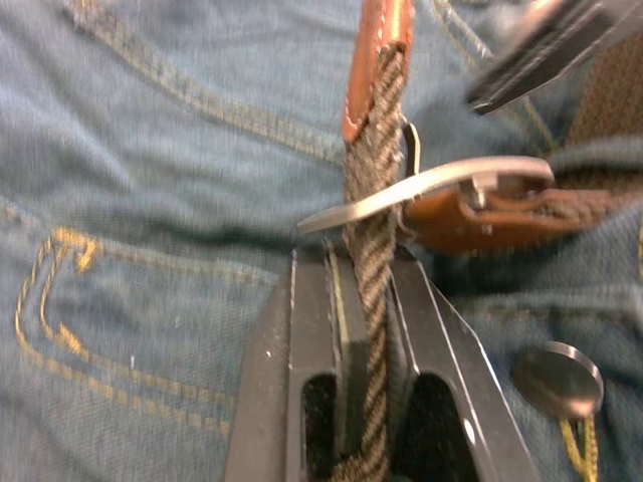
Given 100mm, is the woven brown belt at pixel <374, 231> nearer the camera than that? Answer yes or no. Yes
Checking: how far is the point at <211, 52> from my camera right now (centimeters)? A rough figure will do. 17cm
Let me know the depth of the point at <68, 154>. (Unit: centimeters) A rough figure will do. 13cm
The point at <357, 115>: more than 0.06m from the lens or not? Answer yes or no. Yes
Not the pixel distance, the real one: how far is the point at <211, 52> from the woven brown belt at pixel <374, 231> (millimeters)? 142mm
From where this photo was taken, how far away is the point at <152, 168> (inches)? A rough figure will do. 5in
